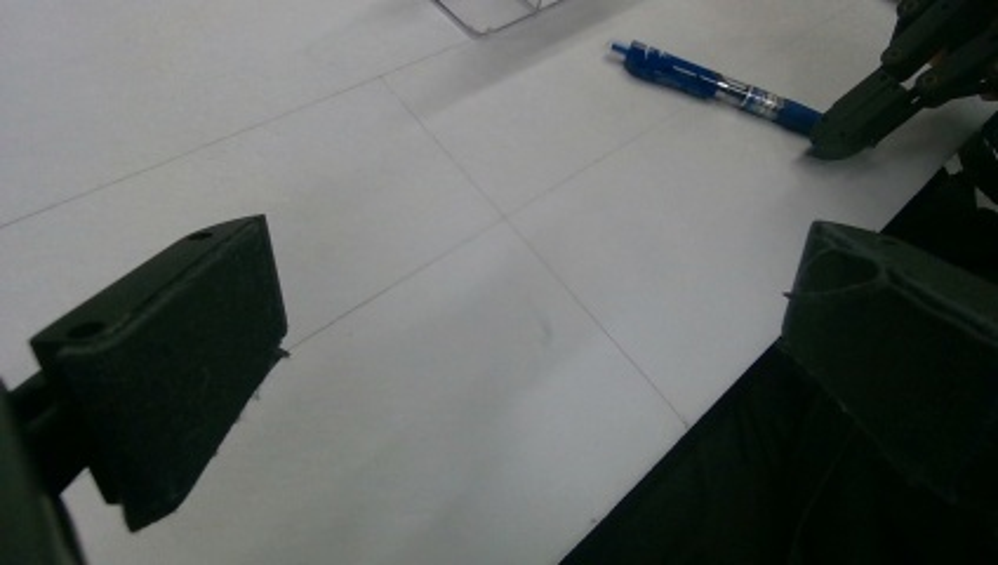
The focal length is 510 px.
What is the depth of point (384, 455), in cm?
16.2
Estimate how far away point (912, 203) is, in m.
0.272
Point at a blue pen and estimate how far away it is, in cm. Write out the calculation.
Location: (653, 64)
Edge pixels: (613, 50), (813, 126)
Size in the image = √((813 - 613)² + (126 - 50)²) = 214 px
Physical size ≈ 11.2 cm
Distance from the camera = focal length · physical size / size in the image = 510 · 11.2 / 214 = 26.7 cm
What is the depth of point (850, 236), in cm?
7.7
